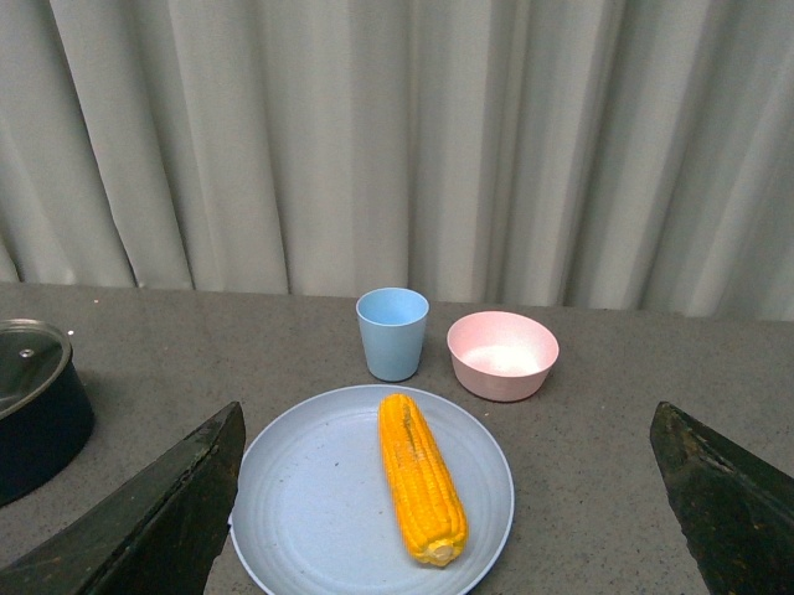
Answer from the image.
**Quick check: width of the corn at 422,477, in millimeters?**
47 millimeters

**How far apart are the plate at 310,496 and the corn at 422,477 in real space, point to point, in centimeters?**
10.6 centimeters

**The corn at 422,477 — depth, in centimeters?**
37.3 centimeters

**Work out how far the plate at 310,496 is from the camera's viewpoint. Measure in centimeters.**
41.5 centimeters

